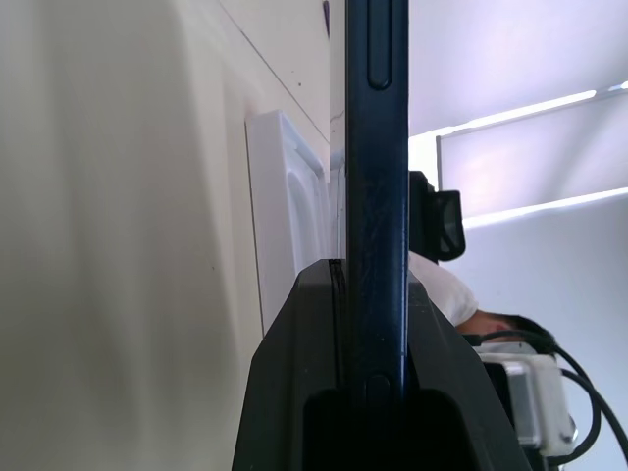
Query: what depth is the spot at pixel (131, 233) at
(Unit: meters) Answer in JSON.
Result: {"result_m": 0.141}
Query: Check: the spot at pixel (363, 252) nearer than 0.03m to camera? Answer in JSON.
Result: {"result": false}
